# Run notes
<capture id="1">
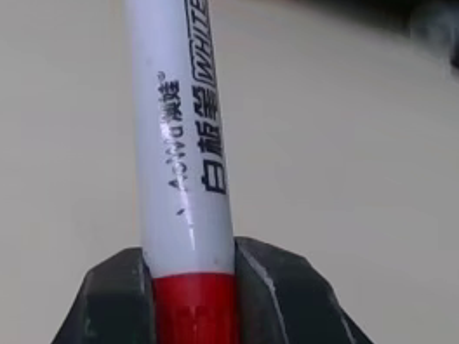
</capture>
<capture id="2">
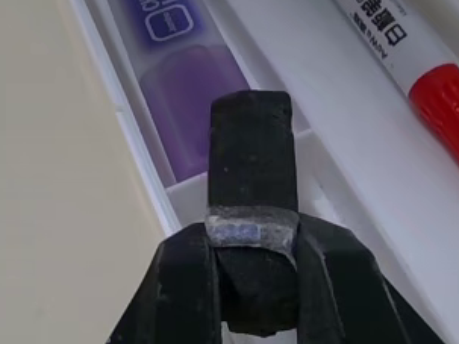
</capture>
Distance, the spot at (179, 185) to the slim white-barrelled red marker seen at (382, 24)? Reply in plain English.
The distance from the spot at (179, 185) to the slim white-barrelled red marker seen at (382, 24) is 0.068 m.
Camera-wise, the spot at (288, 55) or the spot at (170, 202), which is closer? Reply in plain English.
Of the spot at (288, 55) and the spot at (170, 202), the shallower in depth is the spot at (170, 202).
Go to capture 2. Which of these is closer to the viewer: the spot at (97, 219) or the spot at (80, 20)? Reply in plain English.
Between the spot at (97, 219) and the spot at (80, 20), the one closer to the camera is the spot at (97, 219).
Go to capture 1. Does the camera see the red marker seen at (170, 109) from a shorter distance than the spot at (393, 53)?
Yes.
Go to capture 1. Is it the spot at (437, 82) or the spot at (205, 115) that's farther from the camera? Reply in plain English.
Comparing how far the spot at (437, 82) and the spot at (205, 115) are from the camera, the farther is the spot at (437, 82).
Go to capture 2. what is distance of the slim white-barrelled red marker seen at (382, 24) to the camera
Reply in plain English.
The slim white-barrelled red marker seen at (382, 24) has a depth from the camera of 0.156 m.
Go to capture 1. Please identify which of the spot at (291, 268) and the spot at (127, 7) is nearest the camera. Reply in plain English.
The spot at (291, 268) and the spot at (127, 7) differ in depth, and the closer of them is the spot at (291, 268).
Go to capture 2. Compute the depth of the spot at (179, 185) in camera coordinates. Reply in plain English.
The camera's distance to the spot at (179, 185) comes out to 0.139 m.
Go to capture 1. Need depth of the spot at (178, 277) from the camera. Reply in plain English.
The spot at (178, 277) has a depth from the camera of 0.092 m.
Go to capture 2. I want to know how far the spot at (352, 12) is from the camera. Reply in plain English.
The depth of the spot at (352, 12) is 0.165 m.
